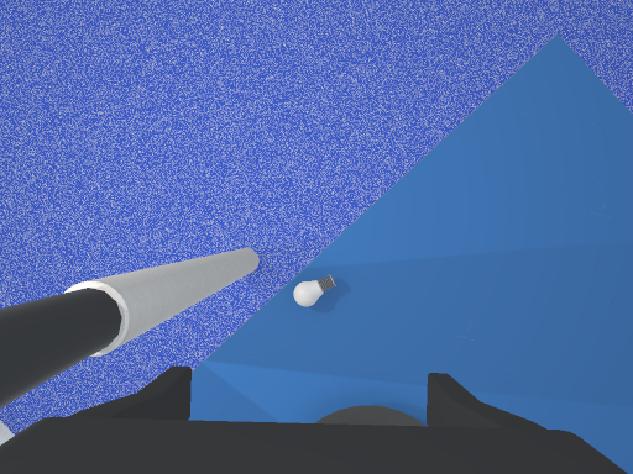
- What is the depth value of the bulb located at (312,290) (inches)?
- Close to 16.7in.
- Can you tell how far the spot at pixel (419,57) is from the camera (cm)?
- That's 129.6cm.
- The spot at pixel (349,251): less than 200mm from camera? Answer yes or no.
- No
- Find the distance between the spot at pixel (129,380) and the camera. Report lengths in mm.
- 1333mm from the camera.
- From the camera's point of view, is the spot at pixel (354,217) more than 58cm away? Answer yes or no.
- Yes
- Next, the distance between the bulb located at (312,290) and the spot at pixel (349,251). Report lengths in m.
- About 0.067m, straight-line.
